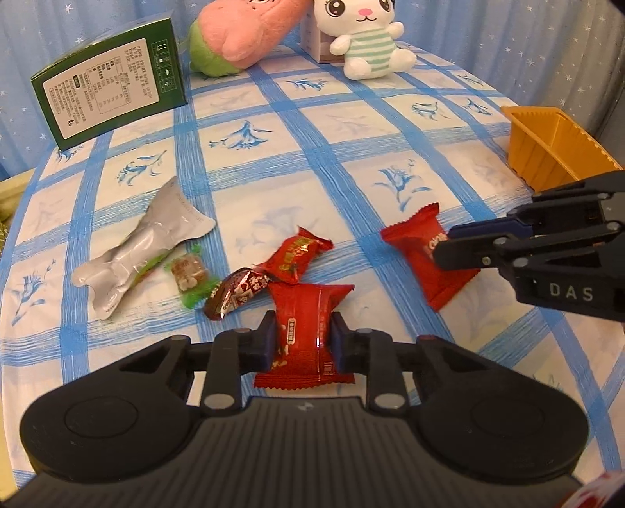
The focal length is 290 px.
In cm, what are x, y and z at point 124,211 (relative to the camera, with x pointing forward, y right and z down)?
(21.9, -15.8, -3.1)

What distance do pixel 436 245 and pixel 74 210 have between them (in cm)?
31.1

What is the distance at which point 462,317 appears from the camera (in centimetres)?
17.4

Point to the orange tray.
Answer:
(555, 145)

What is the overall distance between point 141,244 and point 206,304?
67mm

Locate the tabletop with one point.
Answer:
[352,129]

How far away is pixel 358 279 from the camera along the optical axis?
0.625ft

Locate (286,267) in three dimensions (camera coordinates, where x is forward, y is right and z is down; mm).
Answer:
(173, -11, 12)

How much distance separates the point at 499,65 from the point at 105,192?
103.0 centimetres

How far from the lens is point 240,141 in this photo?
27.5cm

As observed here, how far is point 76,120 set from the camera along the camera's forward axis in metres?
0.268

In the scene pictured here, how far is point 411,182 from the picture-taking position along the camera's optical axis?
0.248 metres

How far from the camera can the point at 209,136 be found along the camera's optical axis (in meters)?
0.281

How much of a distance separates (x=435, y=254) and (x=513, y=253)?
0.052m

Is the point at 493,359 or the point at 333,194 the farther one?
the point at 333,194

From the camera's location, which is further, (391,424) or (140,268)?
(140,268)

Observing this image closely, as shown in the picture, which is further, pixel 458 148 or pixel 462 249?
pixel 458 148

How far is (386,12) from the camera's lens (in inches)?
11.89

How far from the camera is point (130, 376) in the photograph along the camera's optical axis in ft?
0.201
